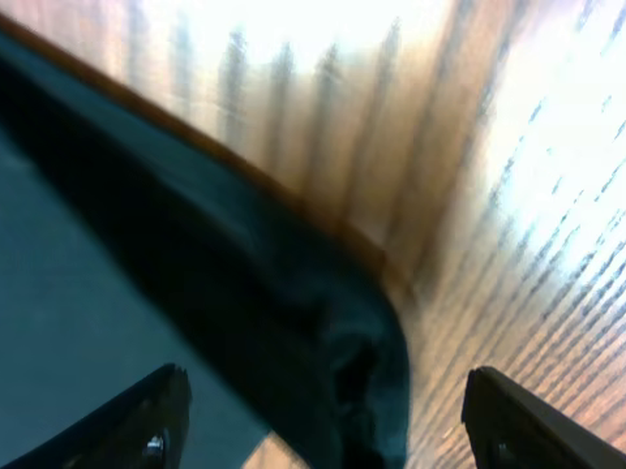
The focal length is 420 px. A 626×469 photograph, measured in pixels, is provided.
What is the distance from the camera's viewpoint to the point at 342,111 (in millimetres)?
89

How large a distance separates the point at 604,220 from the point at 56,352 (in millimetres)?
181

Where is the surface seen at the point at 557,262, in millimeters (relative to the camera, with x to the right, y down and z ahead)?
(58, 7, 98)

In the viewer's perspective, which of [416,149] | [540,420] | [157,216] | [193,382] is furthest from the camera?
[193,382]

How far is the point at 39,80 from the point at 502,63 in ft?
0.33

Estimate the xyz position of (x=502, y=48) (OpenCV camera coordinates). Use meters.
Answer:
(0.035, -0.034, 0.076)

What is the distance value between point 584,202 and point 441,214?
0.099ft

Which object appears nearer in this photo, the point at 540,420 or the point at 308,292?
the point at 540,420

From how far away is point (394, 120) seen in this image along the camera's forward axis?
8.8 centimetres

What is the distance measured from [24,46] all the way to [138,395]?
0.264 feet

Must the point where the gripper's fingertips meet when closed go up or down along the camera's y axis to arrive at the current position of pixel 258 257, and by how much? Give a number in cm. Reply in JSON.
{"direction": "up", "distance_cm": 2.8}

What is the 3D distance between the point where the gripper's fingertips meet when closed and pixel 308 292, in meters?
0.03

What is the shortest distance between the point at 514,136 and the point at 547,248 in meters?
0.03

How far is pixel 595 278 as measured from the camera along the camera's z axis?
0.10 meters

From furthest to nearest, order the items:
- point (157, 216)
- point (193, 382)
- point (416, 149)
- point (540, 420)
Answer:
point (193, 382)
point (157, 216)
point (416, 149)
point (540, 420)

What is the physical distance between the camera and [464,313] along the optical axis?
0.11m

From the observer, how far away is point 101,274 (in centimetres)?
13.2

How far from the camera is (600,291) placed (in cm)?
10.0

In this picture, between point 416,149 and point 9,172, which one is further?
point 9,172

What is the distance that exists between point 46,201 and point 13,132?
2.0cm

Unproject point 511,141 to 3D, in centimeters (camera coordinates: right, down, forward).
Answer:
(4.1, -1.9, 8.5)

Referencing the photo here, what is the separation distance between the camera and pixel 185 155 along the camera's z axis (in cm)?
10.2

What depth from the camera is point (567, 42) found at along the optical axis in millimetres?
74

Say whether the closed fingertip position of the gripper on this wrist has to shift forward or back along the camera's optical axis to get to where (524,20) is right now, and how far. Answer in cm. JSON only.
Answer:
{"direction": "back", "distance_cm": 2.2}

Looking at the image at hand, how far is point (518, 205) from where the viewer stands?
9.3cm

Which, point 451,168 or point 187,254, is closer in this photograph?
point 451,168

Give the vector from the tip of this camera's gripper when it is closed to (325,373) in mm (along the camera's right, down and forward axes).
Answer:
(1, 8, 35)
